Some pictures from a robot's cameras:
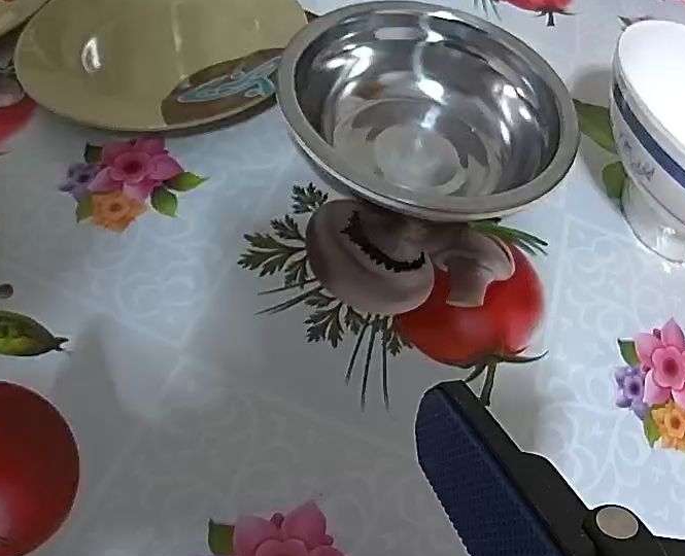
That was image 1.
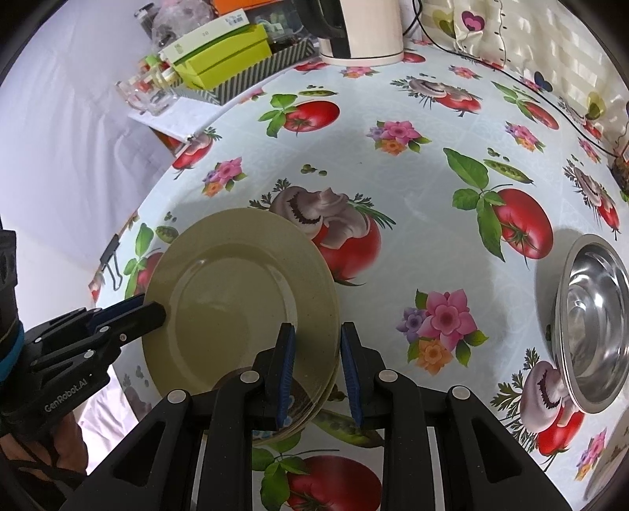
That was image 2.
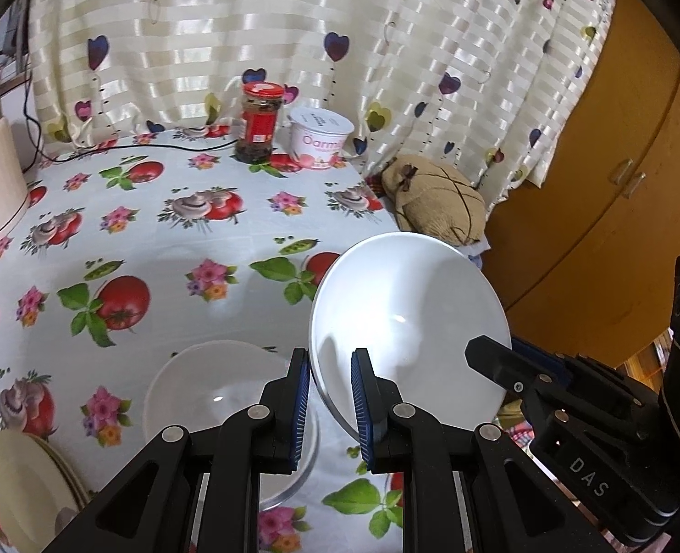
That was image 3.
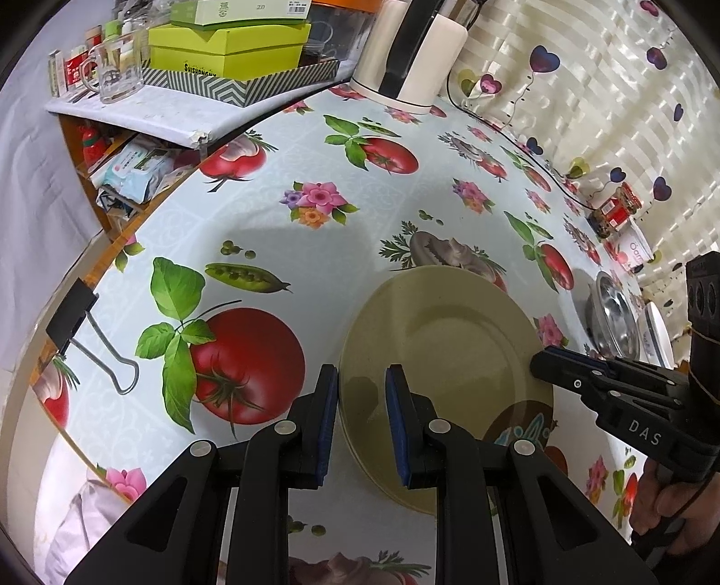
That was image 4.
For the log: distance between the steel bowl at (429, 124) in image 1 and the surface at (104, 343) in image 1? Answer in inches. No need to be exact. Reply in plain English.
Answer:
The distance from the steel bowl at (429, 124) in image 1 to the surface at (104, 343) in image 1 is 7 inches.
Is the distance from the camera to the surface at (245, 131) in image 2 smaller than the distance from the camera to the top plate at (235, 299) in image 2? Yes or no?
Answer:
no
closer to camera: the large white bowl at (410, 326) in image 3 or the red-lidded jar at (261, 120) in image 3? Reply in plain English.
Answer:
The nearer to the camera, of the large white bowl at (410, 326) in image 3 and the red-lidded jar at (261, 120) in image 3, is the large white bowl.
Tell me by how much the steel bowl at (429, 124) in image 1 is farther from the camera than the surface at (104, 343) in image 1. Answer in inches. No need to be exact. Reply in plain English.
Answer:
The difference in camera distance, the steel bowl at (429, 124) in image 1 minus the surface at (104, 343) in image 1, is 3 inches.
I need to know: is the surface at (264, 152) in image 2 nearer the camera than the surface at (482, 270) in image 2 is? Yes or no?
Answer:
no
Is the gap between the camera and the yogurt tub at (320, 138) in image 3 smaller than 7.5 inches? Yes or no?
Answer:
no
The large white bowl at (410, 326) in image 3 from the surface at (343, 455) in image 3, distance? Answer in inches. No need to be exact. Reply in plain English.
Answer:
Measured in 3D, the distance from the large white bowl at (410, 326) in image 3 to the surface at (343, 455) in image 3 is 5 inches.
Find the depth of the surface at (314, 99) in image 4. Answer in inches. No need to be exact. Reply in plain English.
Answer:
The surface at (314, 99) in image 4 lies at roughly 12 inches from the camera.
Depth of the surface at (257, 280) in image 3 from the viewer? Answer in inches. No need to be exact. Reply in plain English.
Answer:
The estimated depth of the surface at (257, 280) in image 3 from the camera is 12 inches.
